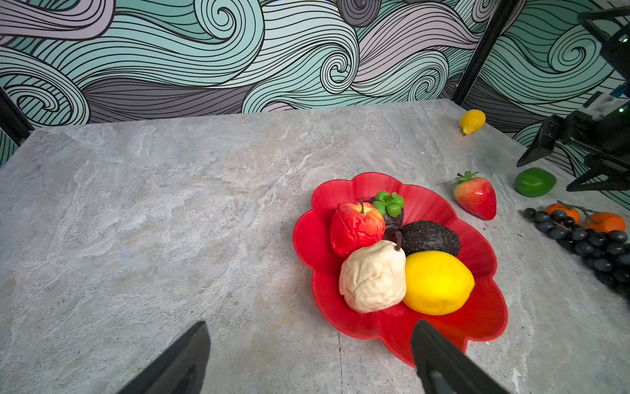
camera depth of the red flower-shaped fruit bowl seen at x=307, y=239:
286 millimetres
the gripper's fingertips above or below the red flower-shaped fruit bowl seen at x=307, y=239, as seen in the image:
below
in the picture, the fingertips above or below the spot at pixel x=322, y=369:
above
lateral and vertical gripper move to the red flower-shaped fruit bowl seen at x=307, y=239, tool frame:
1 millimetre to the left / 80 millimetres down
